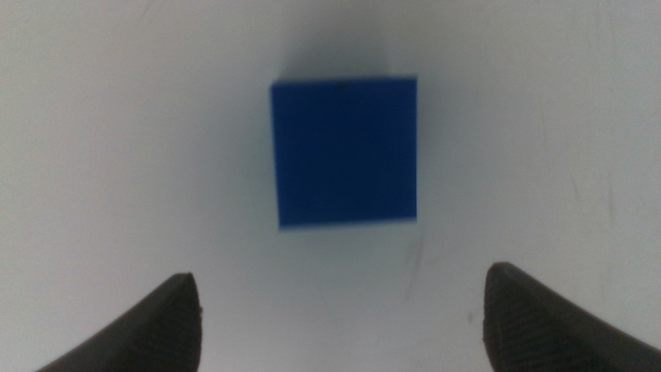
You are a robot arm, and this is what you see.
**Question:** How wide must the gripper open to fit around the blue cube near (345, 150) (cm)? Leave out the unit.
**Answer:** 5.1

